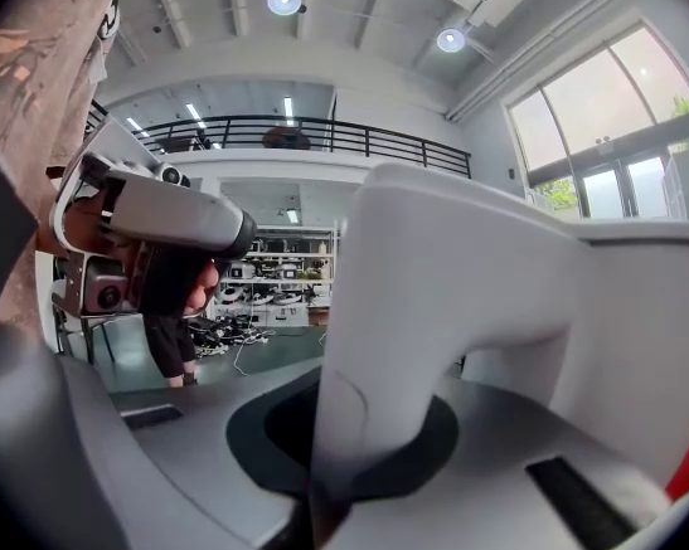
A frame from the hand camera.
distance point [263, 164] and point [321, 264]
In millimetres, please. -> 1722mm
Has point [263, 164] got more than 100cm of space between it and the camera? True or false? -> true
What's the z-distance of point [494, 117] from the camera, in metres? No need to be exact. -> 2.22m
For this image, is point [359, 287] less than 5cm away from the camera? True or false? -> false
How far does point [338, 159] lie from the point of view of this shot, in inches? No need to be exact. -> 95in
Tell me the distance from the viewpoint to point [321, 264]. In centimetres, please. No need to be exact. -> 295cm
